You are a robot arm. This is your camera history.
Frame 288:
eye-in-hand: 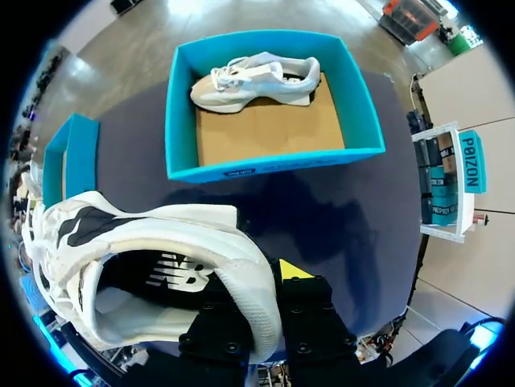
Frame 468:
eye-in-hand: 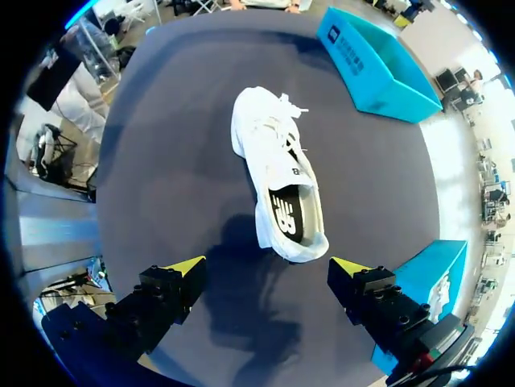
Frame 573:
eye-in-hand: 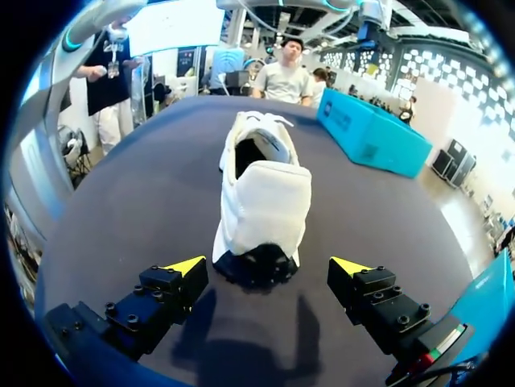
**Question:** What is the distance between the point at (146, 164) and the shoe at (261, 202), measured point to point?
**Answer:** 29.9 centimetres

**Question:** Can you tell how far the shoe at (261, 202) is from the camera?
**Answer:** 9.6 centimetres

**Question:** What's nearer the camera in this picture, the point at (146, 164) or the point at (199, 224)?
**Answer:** The point at (199, 224)

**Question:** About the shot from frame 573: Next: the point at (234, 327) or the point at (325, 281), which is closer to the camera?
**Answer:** The point at (234, 327)

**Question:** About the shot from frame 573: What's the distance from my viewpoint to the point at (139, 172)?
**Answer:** 24.9 centimetres

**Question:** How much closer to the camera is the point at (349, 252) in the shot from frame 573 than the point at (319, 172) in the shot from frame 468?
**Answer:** 10.7 centimetres

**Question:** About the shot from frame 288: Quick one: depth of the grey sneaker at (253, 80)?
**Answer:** 25.8 centimetres

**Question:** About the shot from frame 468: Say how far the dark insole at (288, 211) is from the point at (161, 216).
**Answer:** 22.0 centimetres

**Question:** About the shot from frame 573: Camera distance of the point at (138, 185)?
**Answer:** 22.4 centimetres

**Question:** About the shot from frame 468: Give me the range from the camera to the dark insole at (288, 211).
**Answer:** 25.2 centimetres

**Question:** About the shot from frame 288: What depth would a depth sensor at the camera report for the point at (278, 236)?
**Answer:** 38.0 centimetres

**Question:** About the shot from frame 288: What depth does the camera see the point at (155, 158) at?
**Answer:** 35.1 centimetres

